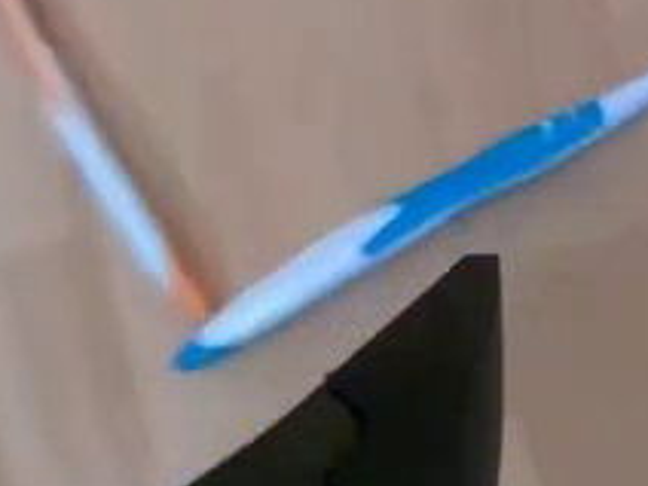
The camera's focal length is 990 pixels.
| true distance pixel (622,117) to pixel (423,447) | 0.146 m |
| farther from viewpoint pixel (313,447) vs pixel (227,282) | pixel (227,282) |
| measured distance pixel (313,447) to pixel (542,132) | 0.148 m |
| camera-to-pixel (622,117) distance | 0.196 m |
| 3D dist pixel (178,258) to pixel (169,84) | 0.042 m |
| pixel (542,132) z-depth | 0.202 m |
